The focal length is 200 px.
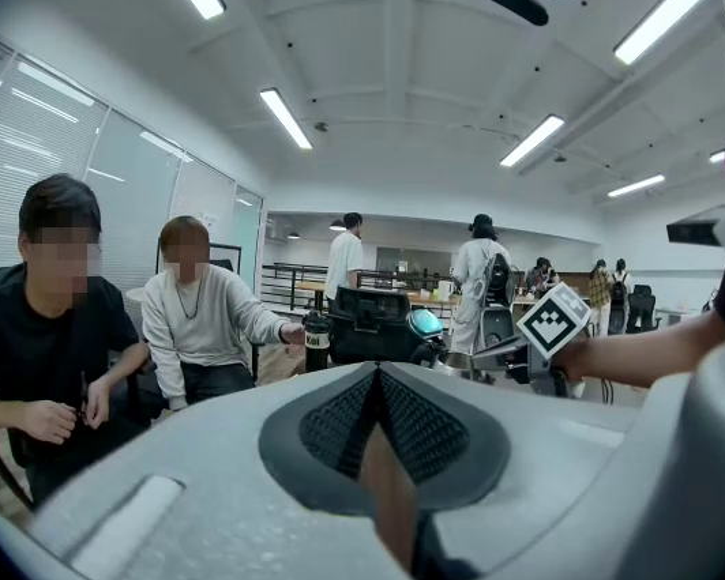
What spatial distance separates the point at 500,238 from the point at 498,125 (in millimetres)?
2885

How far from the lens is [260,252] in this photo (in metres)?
4.00

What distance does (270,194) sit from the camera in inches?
157.97

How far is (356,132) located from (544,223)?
4.42m

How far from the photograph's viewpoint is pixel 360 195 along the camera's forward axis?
12.594 feet

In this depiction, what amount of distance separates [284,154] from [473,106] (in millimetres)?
3730

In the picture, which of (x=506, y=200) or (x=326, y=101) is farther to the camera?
(x=506, y=200)

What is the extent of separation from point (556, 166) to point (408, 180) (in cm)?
321.4

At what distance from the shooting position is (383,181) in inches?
147.67

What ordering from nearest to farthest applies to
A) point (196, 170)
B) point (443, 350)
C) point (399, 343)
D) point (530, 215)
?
1. point (443, 350)
2. point (399, 343)
3. point (196, 170)
4. point (530, 215)

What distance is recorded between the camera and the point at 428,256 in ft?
17.38

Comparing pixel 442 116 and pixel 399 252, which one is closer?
pixel 442 116

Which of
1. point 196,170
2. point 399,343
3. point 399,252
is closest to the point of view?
point 399,343

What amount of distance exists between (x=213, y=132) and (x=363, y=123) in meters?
2.46

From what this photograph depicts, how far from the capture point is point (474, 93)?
189.3 cm

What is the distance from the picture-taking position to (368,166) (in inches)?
147.08

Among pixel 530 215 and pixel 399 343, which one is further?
pixel 530 215

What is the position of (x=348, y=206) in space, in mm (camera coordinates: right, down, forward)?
(-302, -1665, 3890)

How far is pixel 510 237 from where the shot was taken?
4.38 m

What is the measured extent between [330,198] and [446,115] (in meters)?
2.65

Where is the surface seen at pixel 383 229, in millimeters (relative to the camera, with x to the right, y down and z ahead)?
(560, -1634, 5357)

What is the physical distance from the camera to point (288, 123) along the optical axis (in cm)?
201.2

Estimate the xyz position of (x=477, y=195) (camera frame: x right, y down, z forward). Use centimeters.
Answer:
(234.6, -190.5, 354.5)
